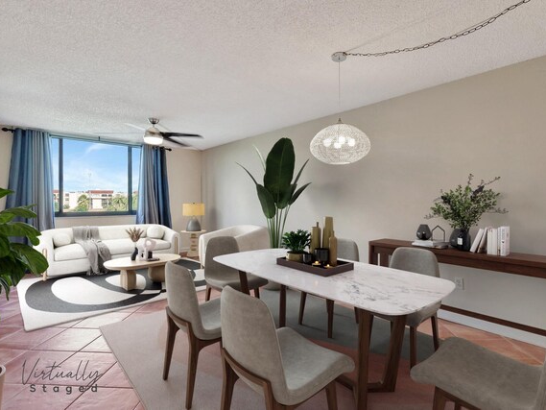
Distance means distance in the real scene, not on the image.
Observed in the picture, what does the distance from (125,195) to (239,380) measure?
534 centimetres

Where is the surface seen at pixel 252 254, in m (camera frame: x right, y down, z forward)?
(-0.17, 0.43, 2.58)

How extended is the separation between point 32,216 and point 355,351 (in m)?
2.40

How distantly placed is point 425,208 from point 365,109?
1.45 m

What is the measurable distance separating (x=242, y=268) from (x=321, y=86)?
2091 millimetres

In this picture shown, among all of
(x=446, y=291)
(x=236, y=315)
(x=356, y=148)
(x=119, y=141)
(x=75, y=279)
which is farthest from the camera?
(x=119, y=141)

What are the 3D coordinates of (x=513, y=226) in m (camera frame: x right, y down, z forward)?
(2.17, 0.19, 2.62)

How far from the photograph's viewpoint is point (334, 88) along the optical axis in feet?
10.4

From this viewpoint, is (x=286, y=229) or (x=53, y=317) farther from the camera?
(x=286, y=229)

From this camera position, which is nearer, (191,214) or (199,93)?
(199,93)

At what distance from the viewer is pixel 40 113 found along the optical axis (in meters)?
4.22

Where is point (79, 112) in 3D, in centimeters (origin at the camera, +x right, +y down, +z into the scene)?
(-263, -125, 416)

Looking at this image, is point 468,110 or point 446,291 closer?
point 446,291

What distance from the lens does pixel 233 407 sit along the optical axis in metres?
1.79

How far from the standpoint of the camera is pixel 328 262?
2.09 meters

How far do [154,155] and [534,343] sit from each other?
6.56m

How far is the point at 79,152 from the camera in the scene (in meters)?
5.87

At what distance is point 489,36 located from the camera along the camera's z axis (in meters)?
2.12

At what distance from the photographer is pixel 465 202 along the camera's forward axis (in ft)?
8.74

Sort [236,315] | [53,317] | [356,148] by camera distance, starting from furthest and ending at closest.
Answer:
1. [53,317]
2. [356,148]
3. [236,315]

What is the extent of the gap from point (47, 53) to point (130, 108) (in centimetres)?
142

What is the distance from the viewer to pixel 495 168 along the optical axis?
2727 mm

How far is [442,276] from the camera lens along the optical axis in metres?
3.07
